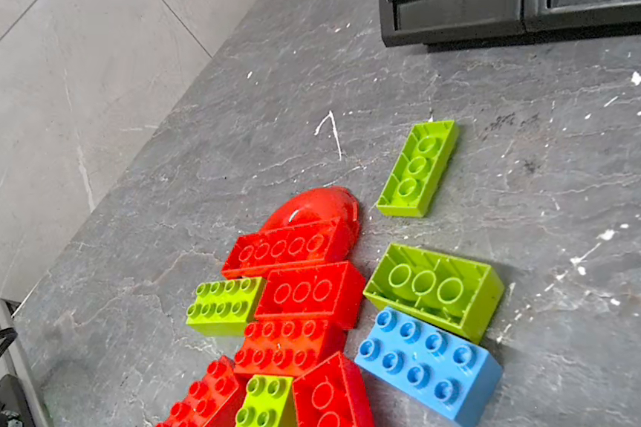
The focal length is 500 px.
Which side should I shove the lime brick seen at (423, 160) from, right or left, so it slides out of the frame across the more distant side edge?
right
To group a napkin with the lime brick seen at (423, 160), which side of the photo, right or left, should it be placed on?
right
Cutting away the image from the top down, is the blue brick seen at (448, 373) gone before the lime brick seen at (423, 160)?
no
